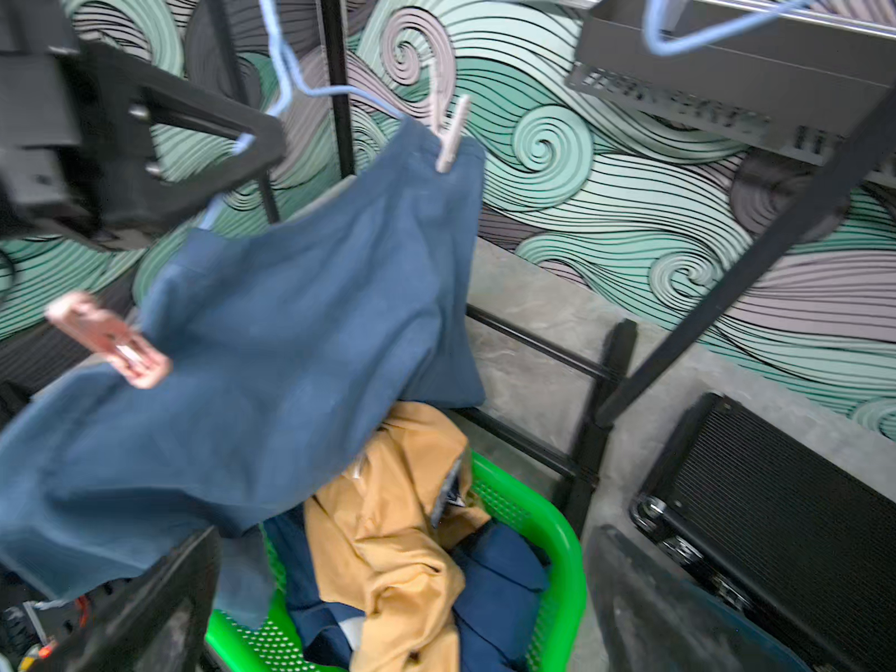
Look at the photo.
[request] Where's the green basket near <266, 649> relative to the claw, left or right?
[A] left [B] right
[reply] [A] left
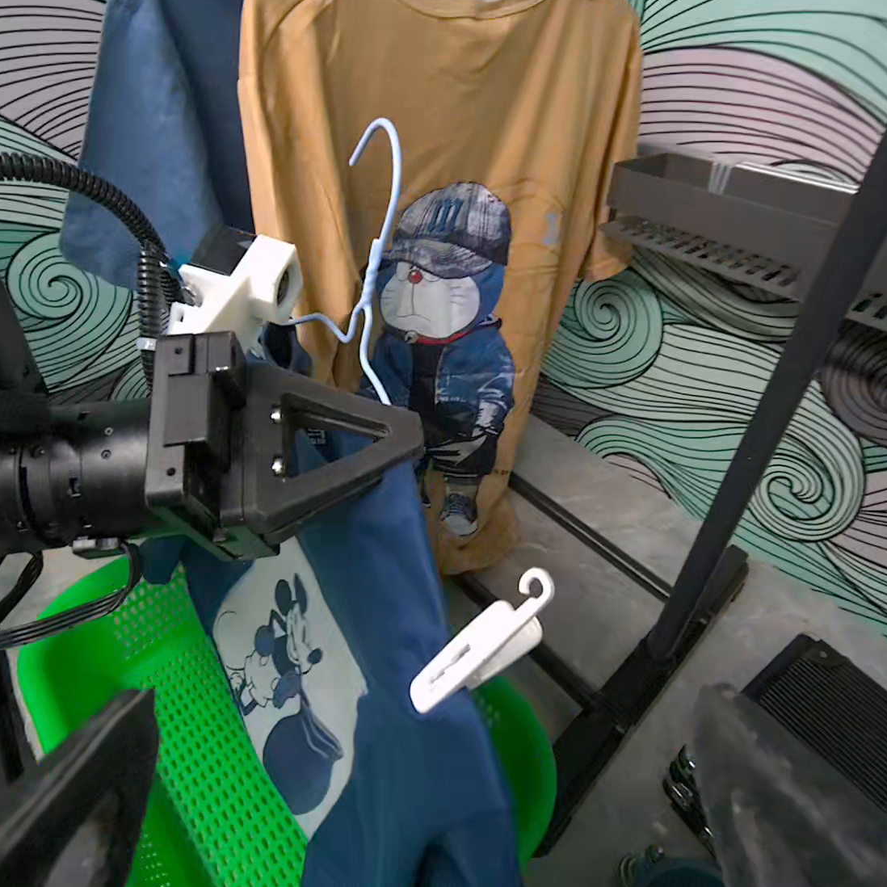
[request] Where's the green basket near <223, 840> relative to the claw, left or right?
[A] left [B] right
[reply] [A] left
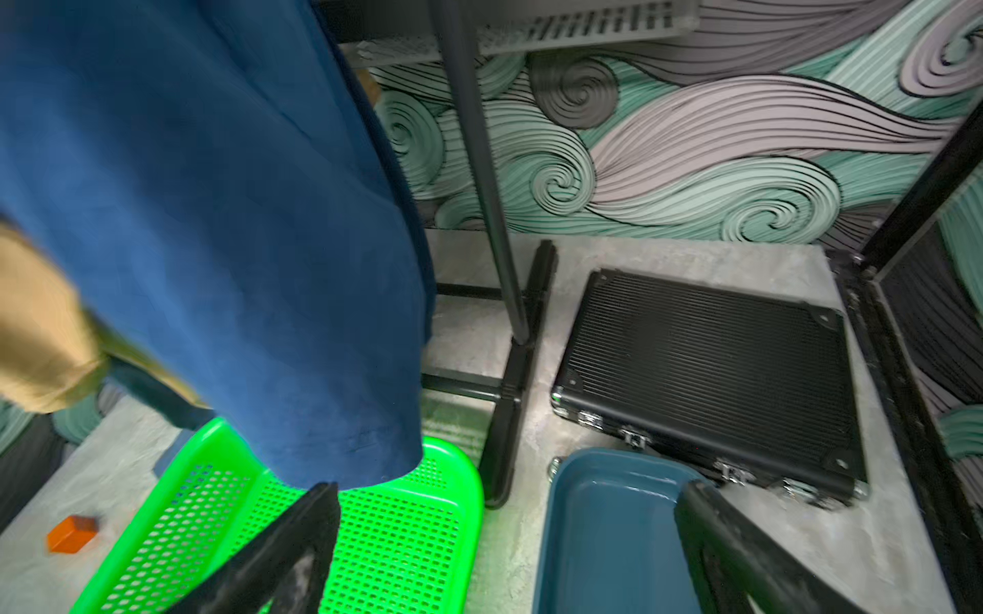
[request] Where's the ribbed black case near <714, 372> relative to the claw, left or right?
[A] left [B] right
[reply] [B] right
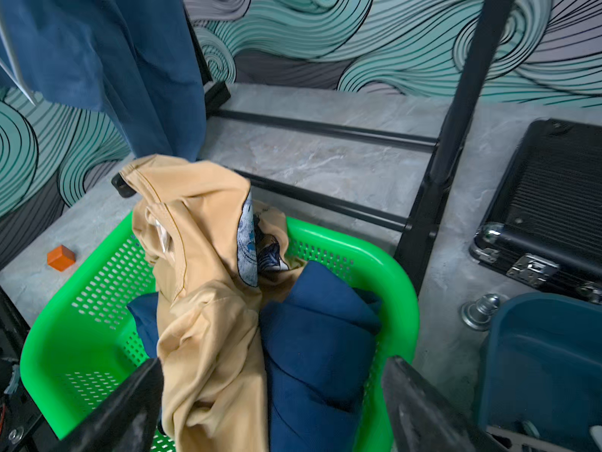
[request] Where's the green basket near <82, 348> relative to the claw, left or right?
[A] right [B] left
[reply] [B] left
